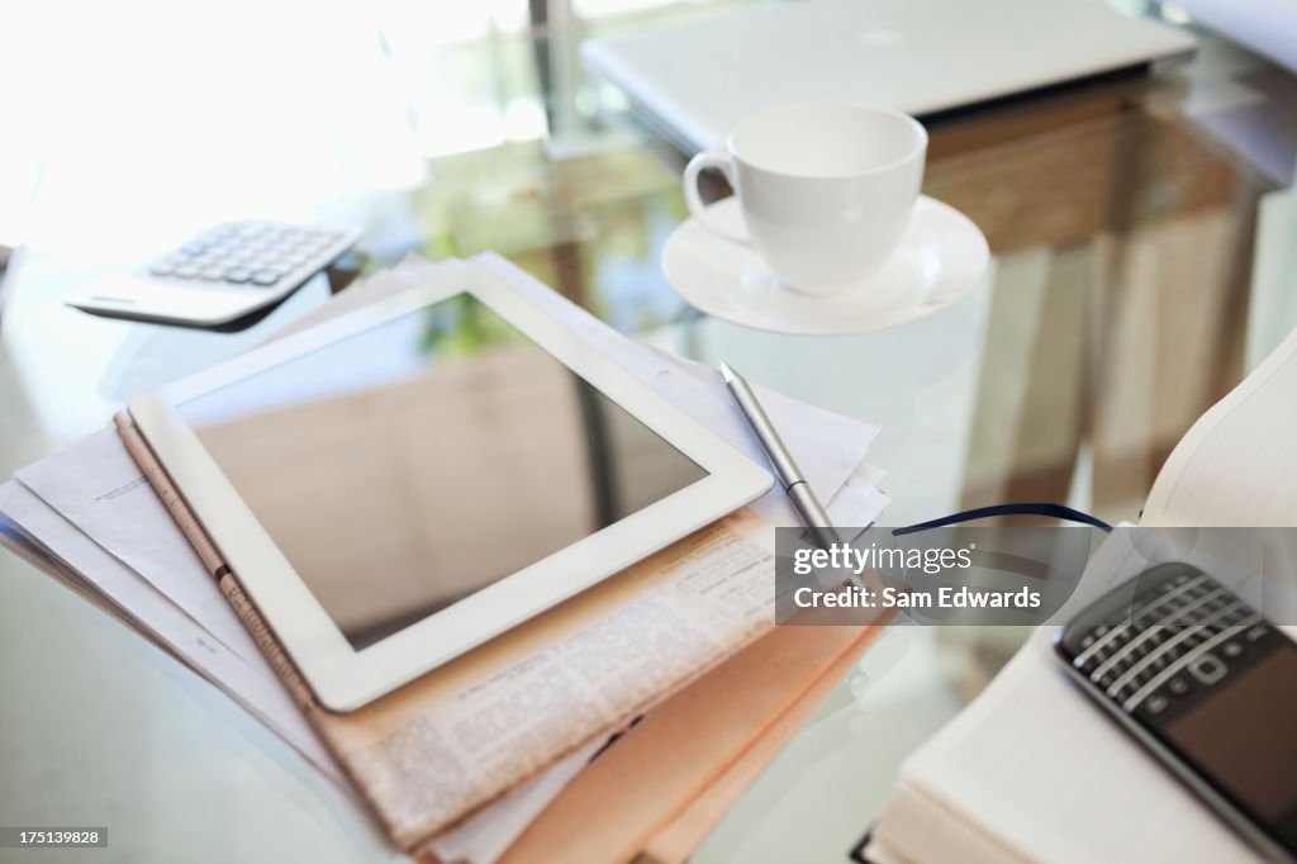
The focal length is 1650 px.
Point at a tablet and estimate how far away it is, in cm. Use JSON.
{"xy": [431, 475], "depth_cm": 62.5}
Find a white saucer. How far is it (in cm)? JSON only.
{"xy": [859, 311], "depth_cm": 73.5}
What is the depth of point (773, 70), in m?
0.903
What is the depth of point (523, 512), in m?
0.607
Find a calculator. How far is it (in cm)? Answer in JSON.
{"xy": [221, 274], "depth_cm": 79.9}
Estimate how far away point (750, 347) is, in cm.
72.5
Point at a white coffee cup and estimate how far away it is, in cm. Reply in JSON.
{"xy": [818, 188], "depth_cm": 69.6}
